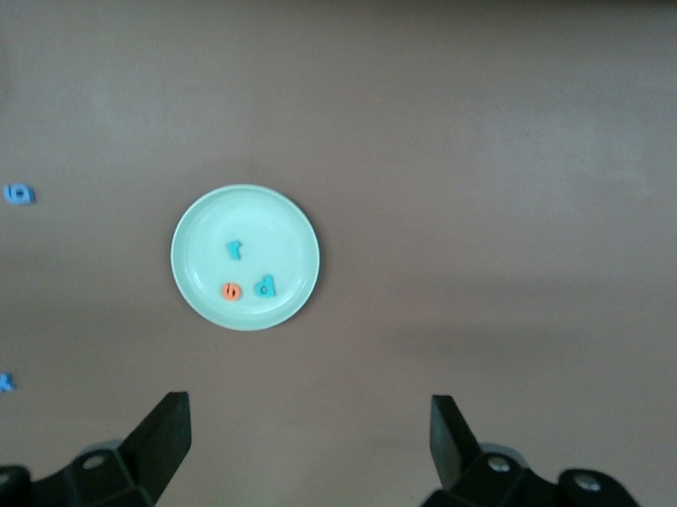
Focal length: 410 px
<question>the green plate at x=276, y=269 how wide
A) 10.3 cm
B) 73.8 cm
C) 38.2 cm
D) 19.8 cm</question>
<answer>D</answer>
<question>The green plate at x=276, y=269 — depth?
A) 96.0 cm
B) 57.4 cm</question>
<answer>B</answer>
